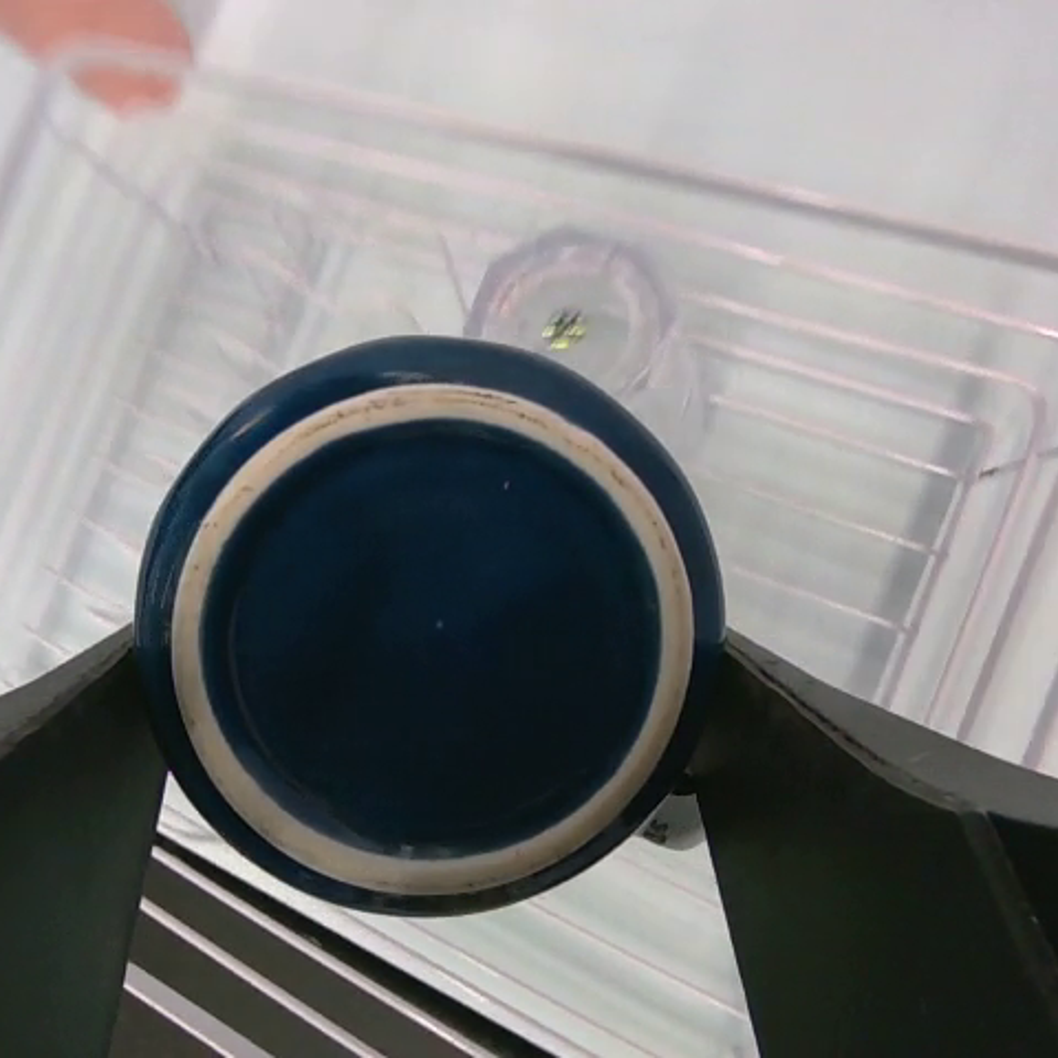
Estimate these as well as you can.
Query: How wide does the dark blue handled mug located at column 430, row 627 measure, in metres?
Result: Maybe 0.080 m.
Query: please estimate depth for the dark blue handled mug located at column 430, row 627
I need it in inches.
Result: Close to 4.6 in.
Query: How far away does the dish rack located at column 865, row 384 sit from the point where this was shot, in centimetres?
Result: The depth is 33.8 cm.
